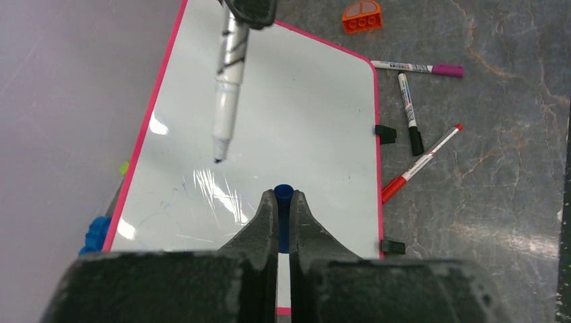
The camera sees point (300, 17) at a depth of 591 millimeters.
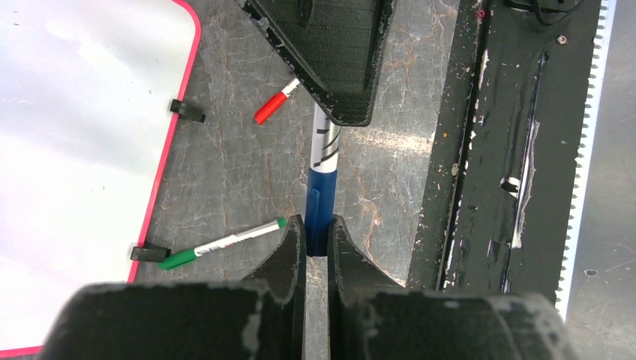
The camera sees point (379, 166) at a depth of 348 millimeters.
